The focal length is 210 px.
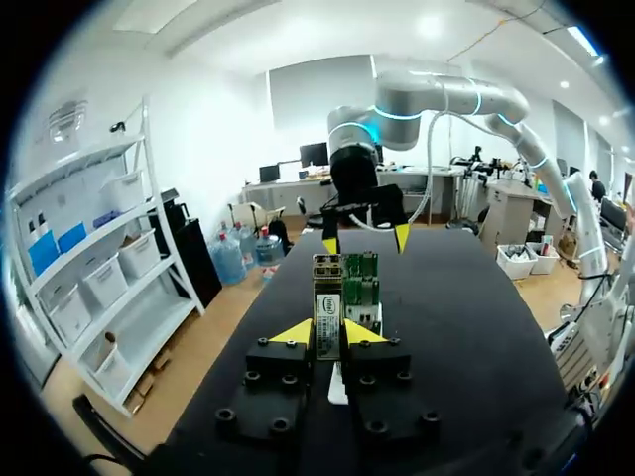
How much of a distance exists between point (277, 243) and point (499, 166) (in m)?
2.32

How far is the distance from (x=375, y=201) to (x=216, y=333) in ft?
4.92

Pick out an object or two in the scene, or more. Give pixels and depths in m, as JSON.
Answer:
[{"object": "optical module", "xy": [327, 292], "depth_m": 0.105}]

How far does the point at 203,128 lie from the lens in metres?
1.83

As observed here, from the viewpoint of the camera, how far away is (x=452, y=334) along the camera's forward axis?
322 mm

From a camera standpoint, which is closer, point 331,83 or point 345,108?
point 345,108

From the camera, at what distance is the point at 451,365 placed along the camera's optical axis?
0.26m

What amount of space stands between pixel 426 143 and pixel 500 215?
5.032 ft

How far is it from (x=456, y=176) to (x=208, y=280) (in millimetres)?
2982

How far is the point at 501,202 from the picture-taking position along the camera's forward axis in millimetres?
1424

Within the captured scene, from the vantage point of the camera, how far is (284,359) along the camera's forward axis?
0.07 m

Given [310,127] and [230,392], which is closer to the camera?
[230,392]

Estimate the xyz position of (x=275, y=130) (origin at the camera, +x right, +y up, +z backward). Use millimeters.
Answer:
(-819, 1764, -2879)

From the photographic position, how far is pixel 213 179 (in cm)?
214.7

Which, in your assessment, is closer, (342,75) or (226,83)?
(226,83)

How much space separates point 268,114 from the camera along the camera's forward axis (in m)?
2.77

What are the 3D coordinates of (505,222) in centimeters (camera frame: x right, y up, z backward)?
(166.3, 18.5, -141.7)

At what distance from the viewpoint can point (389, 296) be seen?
0.46 metres
